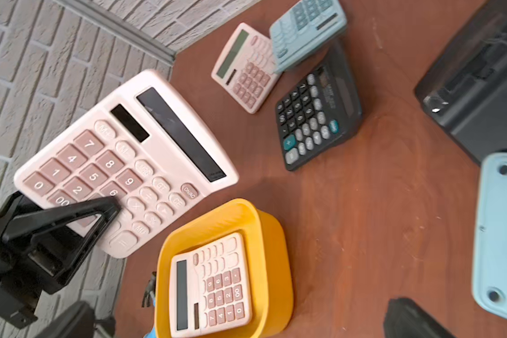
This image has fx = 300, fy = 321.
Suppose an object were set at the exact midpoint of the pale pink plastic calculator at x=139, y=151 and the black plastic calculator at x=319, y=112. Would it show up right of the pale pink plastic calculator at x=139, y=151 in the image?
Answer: Yes.
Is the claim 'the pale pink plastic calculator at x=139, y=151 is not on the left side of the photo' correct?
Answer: No.
